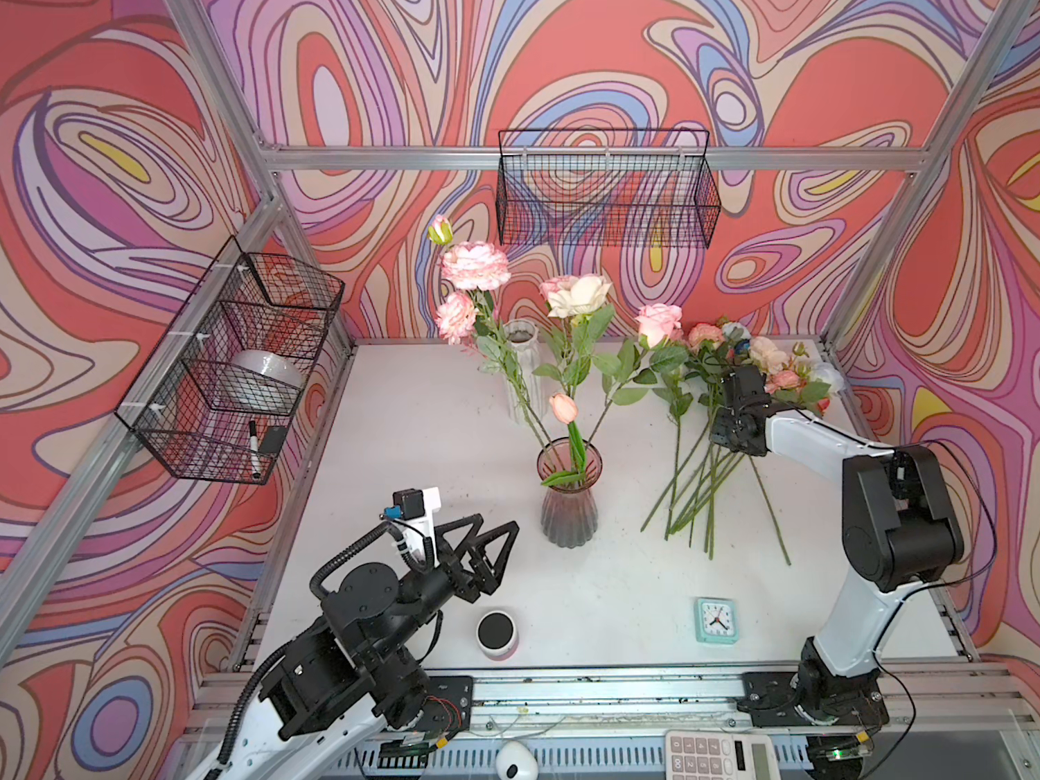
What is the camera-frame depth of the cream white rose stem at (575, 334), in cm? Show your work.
Real size ≈ 17.4 cm
Edges: (572, 392), (578, 275)
Size in pixels = √((578 − 572)² + (392 − 275)²) = 117 px
Focal length ≈ 510 px
Depth = focal length × real size ÷ size in pixels = 510 × 17.4 ÷ 117 = 75.8 cm
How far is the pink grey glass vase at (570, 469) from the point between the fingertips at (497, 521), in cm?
16.8
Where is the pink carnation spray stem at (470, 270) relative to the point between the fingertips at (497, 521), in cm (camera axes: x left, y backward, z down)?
1.8, 9.6, -31.1
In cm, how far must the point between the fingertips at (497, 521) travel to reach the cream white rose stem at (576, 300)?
31.4
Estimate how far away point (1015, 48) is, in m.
0.78
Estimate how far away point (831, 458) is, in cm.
59.3
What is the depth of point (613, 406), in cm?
74.5
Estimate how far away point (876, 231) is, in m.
1.07
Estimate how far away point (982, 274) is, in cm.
82.9
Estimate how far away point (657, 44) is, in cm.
82.8
